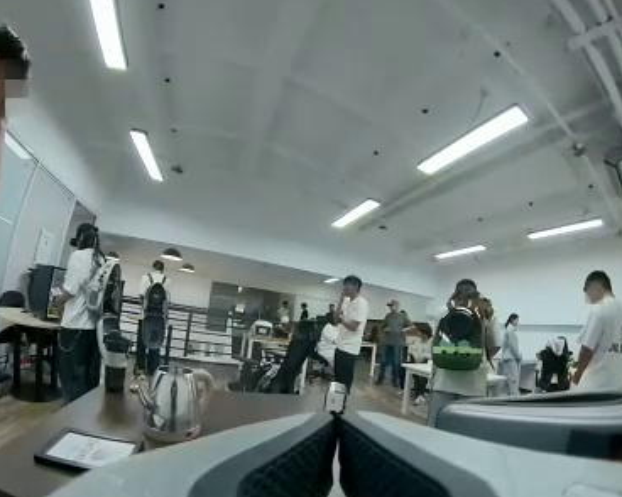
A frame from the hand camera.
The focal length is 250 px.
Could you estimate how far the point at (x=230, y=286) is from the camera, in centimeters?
522.7cm
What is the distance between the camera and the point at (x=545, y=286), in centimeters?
397.9cm
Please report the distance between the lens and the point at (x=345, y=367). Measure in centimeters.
304.9cm
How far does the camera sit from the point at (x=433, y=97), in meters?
2.693m
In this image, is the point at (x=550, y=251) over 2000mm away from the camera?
yes
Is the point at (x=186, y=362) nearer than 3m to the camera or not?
no
